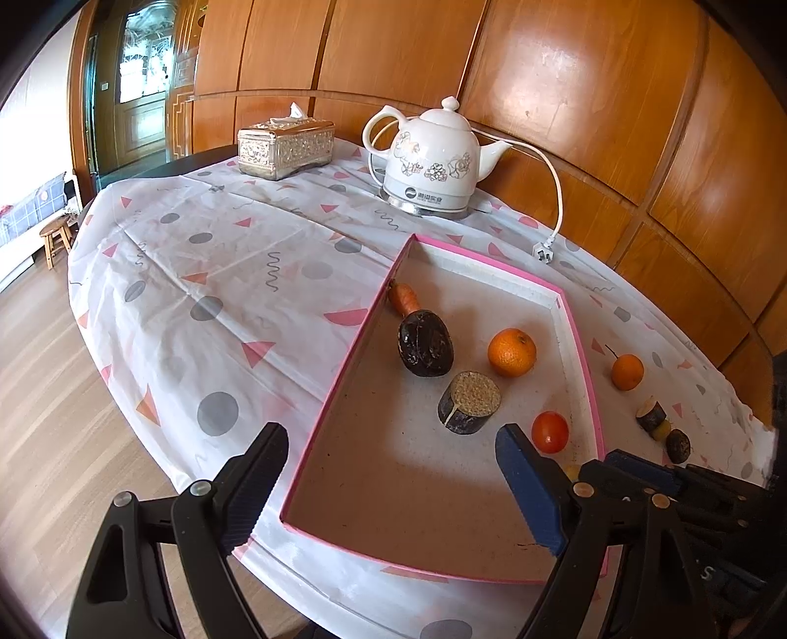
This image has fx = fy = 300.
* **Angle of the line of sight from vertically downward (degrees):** 48 degrees
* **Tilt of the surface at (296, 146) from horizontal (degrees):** 90 degrees
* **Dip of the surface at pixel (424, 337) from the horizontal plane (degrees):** 32 degrees
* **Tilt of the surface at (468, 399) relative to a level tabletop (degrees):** 5 degrees
